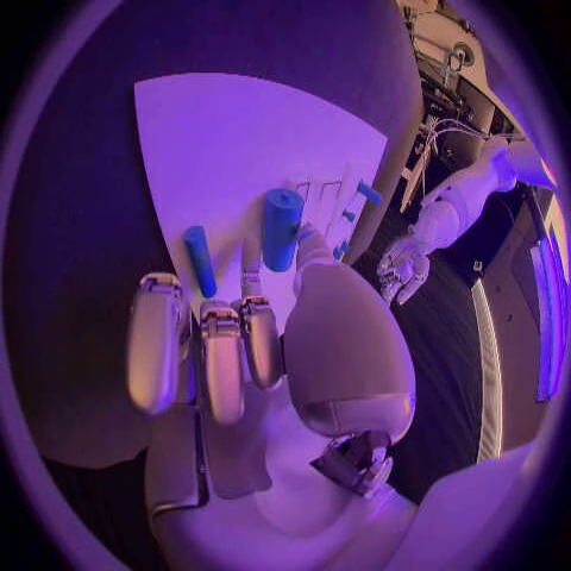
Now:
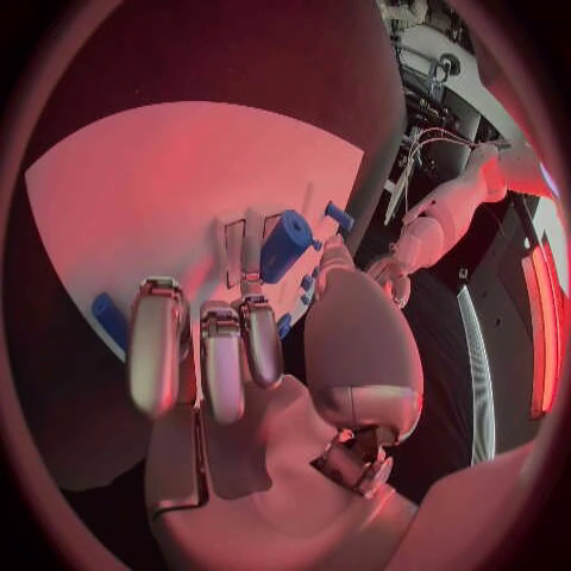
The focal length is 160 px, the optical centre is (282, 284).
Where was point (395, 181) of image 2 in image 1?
[412, 168]
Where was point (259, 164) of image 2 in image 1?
[317, 140]
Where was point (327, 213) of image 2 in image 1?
[359, 189]
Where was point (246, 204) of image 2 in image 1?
[306, 171]
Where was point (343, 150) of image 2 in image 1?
[371, 135]
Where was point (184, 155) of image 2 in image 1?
[272, 121]
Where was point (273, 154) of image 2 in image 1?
[326, 133]
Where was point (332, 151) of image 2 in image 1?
[364, 136]
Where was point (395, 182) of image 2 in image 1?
[412, 170]
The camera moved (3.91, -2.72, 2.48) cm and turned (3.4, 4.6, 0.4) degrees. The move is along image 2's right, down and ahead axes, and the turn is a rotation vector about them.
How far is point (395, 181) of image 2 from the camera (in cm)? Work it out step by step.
Same point in image 1: (412, 168)
Lens distortion: too large to triangulate
Depth by eye ≈ 116.4 cm
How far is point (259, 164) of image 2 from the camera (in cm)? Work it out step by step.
Same point in image 1: (317, 140)
Lens distortion: too large to triangulate
Depth by eye ≈ 11.0 cm
